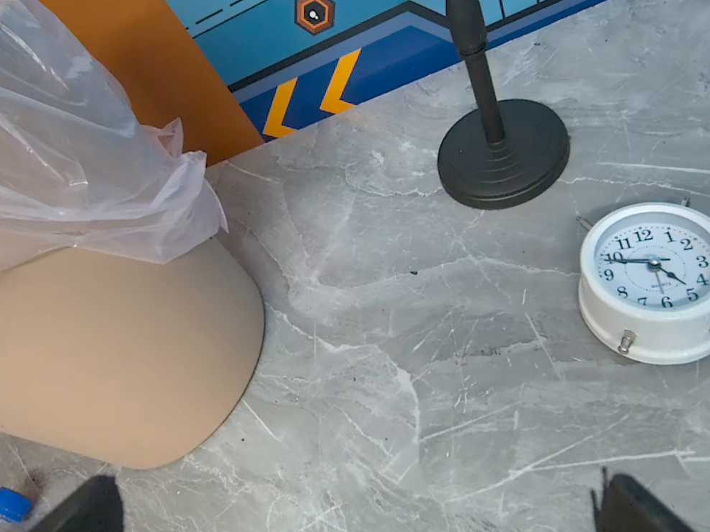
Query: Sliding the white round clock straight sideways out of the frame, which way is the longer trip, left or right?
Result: left
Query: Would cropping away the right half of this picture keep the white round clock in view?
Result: no
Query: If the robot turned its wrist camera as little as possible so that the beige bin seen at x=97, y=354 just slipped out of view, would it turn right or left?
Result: right
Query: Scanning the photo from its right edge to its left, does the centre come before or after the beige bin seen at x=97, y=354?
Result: before
